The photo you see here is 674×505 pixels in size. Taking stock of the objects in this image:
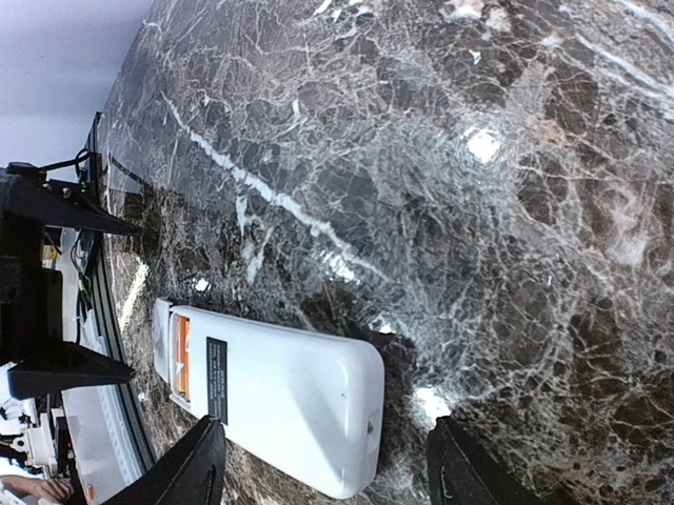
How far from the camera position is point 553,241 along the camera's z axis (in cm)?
8.1

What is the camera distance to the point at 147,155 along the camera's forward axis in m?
0.275

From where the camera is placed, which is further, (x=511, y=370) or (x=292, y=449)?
(x=292, y=449)

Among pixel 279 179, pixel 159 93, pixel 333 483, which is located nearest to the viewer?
pixel 333 483

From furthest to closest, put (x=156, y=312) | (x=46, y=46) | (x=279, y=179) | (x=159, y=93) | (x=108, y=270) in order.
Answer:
(x=46, y=46) > (x=108, y=270) > (x=159, y=93) > (x=156, y=312) > (x=279, y=179)

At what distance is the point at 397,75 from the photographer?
117 millimetres

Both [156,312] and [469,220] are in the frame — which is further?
[156,312]

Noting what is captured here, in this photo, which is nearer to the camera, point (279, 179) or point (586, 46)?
point (586, 46)

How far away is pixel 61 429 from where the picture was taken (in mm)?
554

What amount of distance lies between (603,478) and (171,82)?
13.94 inches

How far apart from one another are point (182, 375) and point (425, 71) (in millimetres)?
177

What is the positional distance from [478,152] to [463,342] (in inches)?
2.17

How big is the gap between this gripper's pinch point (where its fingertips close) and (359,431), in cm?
1.0

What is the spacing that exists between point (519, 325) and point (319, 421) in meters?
0.066

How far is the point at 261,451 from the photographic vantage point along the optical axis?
0.396 feet

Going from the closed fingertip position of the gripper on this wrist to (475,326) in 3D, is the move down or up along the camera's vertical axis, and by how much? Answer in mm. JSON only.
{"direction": "up", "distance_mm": 32}

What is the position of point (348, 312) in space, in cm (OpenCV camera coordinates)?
(0.7, 2.1, 12.3)

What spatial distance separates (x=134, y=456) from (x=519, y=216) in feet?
1.141

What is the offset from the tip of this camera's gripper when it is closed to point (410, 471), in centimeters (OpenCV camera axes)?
(2.6, 1.9, 0.7)

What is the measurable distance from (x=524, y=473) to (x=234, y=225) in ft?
0.518

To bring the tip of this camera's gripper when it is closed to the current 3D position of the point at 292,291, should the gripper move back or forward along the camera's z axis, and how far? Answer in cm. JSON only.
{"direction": "forward", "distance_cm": 4.8}

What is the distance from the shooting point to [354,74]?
130 millimetres

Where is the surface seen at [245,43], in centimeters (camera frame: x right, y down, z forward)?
(-4.9, -12.6, 18.8)

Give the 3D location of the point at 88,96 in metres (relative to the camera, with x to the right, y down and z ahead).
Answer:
(-0.402, -0.266, 0.479)

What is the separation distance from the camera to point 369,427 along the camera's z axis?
100 mm

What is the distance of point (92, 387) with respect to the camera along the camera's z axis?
369mm

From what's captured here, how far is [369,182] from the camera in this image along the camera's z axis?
0.400ft
